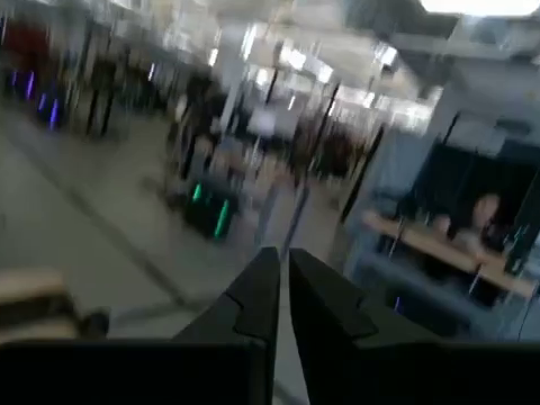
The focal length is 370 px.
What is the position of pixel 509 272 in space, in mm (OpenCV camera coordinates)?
(1391, 411, 2180)

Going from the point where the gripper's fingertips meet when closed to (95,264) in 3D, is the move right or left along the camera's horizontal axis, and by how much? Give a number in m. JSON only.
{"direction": "left", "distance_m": 1.152}

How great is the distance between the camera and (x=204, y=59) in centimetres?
423.2

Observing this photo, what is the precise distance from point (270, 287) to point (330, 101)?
355.0 centimetres

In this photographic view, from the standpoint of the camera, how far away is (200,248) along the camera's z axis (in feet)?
10.087

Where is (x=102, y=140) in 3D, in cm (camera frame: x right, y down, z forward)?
(-222.4, -82.9, 472.3)

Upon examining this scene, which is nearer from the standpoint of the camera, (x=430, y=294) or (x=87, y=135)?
(x=430, y=294)

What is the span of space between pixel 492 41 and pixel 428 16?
59.4 centimetres

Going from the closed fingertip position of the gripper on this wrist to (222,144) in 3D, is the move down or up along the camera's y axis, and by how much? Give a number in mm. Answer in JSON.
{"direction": "up", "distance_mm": 587}

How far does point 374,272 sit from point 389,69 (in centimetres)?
209.1

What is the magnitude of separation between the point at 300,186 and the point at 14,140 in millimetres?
3158

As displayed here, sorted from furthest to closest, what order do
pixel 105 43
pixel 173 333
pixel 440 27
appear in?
pixel 105 43 > pixel 440 27 > pixel 173 333

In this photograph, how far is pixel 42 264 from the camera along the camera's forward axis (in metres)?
2.142

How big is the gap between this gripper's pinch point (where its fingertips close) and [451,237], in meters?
2.429

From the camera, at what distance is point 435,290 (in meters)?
2.392

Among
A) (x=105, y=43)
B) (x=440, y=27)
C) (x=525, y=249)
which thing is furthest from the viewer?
(x=105, y=43)

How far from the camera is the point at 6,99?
4282mm

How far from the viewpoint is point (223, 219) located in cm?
341.6

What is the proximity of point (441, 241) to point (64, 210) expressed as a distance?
9.069 ft

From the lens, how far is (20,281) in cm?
77.1

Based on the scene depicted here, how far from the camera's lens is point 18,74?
421.4 cm

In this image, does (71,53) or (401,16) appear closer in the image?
(401,16)

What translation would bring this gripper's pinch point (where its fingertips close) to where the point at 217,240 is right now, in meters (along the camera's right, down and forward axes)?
(-0.492, 0.331, 3.245)

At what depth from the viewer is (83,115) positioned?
14.433ft

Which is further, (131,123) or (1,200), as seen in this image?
(131,123)

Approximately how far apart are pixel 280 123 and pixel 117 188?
5.811ft

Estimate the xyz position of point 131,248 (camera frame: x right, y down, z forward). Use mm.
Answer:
(-1043, 342, 2678)
